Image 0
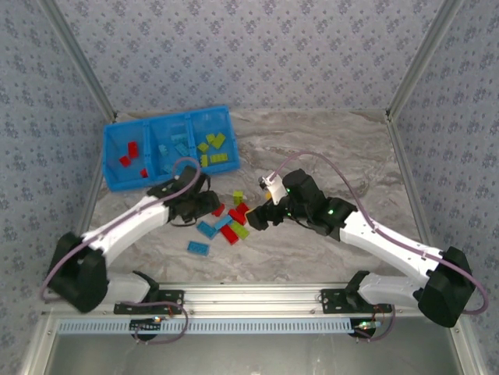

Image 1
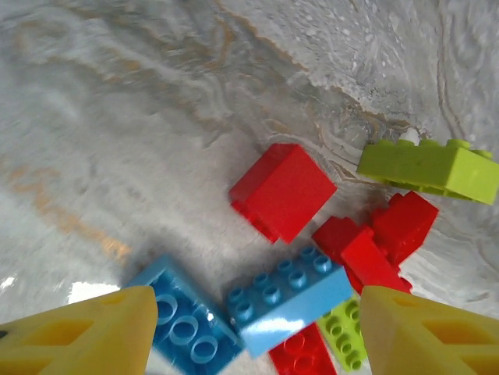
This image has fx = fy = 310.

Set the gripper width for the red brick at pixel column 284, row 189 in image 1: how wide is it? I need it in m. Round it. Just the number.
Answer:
0.04
